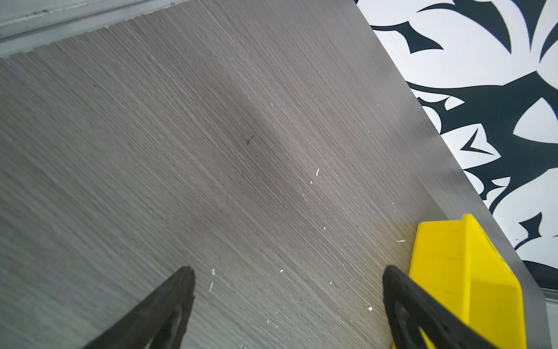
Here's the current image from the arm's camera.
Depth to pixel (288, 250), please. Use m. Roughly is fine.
0.21
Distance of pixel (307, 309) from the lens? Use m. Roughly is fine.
0.21
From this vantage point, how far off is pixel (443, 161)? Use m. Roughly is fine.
0.48
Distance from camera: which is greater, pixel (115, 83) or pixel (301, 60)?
pixel (301, 60)
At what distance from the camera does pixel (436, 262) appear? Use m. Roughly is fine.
0.28
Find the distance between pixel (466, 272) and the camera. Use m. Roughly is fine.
0.25
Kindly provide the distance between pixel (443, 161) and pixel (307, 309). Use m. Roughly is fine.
0.49
